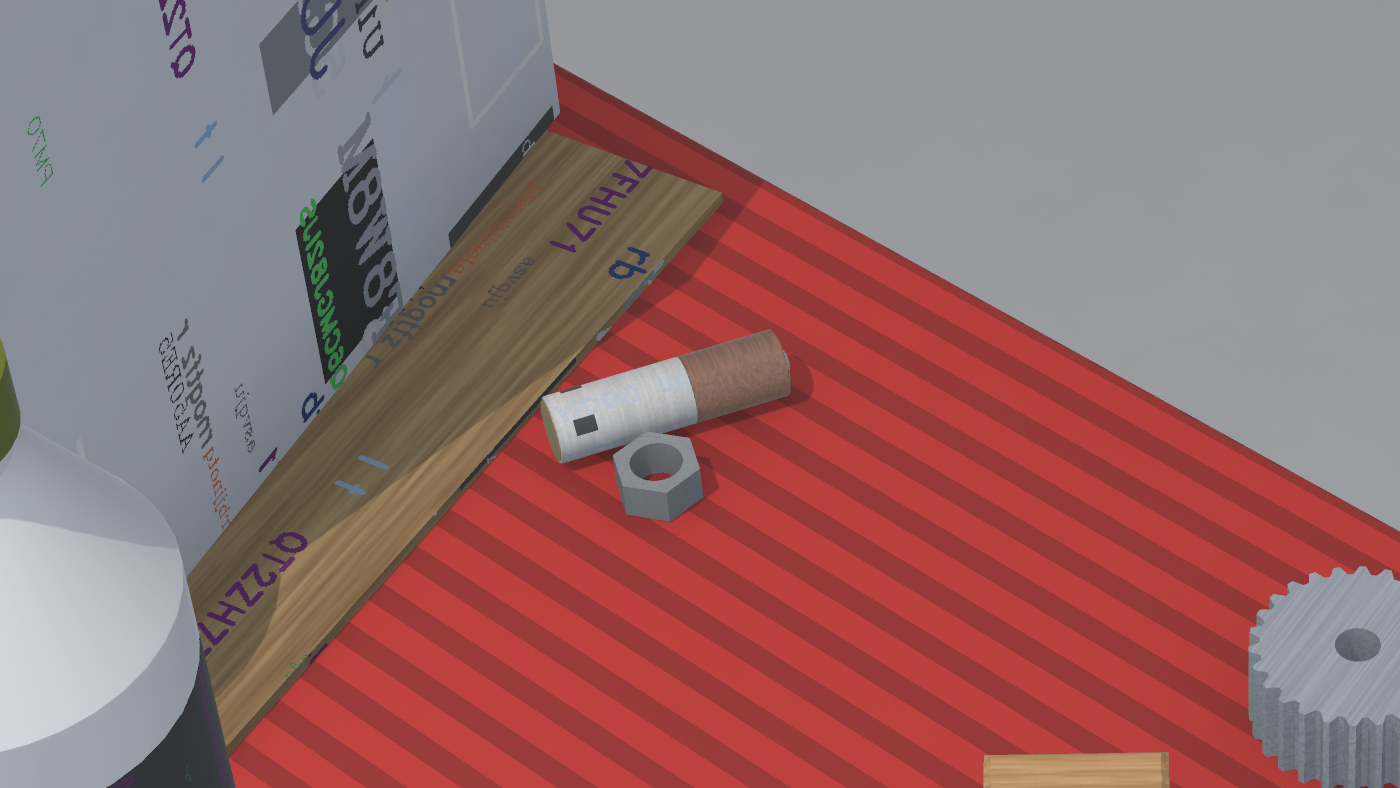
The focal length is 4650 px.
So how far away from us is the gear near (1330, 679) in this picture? Depth: 867 millimetres.
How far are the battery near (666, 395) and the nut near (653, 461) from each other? Estimated: 14 millimetres.
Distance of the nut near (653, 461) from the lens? Approximately 946 millimetres.
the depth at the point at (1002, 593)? 916 millimetres, roughly.
